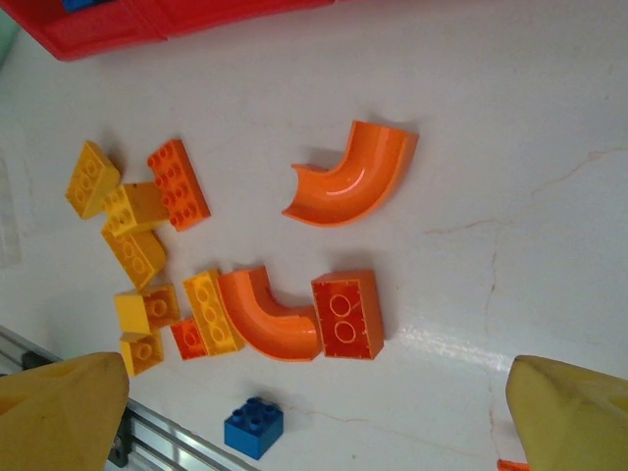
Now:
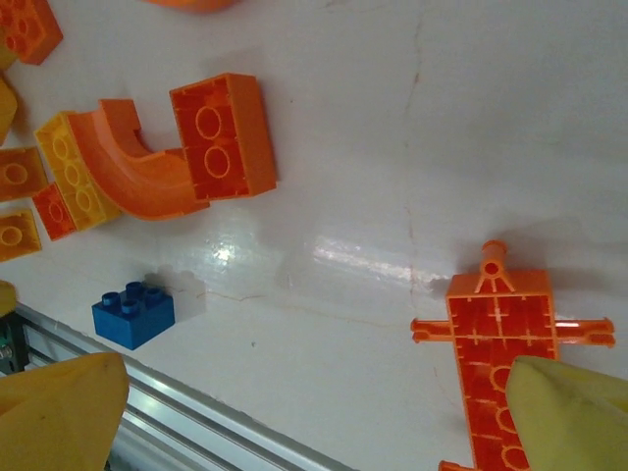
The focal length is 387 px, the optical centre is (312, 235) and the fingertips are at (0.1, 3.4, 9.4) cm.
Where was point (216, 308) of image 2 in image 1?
[322, 425]
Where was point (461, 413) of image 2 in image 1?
out of view
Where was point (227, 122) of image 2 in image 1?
[355, 308]
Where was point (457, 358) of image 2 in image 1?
out of view
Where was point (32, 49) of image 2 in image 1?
[188, 224]
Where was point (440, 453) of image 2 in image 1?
out of view
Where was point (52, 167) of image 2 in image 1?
[192, 307]
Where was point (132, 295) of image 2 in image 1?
[254, 412]
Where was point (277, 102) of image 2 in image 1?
[386, 287]
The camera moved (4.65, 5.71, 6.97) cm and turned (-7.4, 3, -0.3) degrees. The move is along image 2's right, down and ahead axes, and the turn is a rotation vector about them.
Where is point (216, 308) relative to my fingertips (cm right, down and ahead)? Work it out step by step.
In image 1: (322, 425)
Lens distortion: small
Without the rotation = (322, 425) rotated by (7.4, -3, 0.3) degrees = (301, 366)
Disparity in x = 301 - 216 = 85 px
Pixels from centre = 301 - 312 = -11 px
Depth = (focal length × move right - pixels from centre × move ahead) / disparity = (387 × 4.65 - (-11) × 6.97) / 85 = (1799.55 - (-76.67)) / 85 = 1876.22 / 85 = 22.1 cm
Right of the camera = (x - centre x) × depth / focal length = (216 - 312) × 22.1 / 387 = -5.5 cm
Down from the camera = (y - centre y) × depth / focal length = (308 - 235) × 22.1 / 387 = 4.2 cm
From the fingertips = (right, down, depth) - fingertips = (-5.5, 4.2, 22.1) - (0.1, 3.4, 9.4) = (-5.6, 0.8, 12.7) cm
Between the fingers? no
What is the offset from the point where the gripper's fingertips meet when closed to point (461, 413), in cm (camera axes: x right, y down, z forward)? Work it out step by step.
In image 1: out of view, so can't triangulate
Depth by eye ≈ 16.6 cm
Right of the camera = (x - centre x) × depth / focal length = (461 - 312) × 16.6 / 387 = 6.4 cm
Down from the camera = (y - centre y) × depth / focal length = (413 - 235) × 16.6 / 387 = 7.6 cm
From the fingertips = (right, down, depth) - fingertips = (6.4, 7.6, 16.6) - (0.1, 3.4, 9.4) = (6.3, 4.2, 7.2) cm
Between the fingers? no
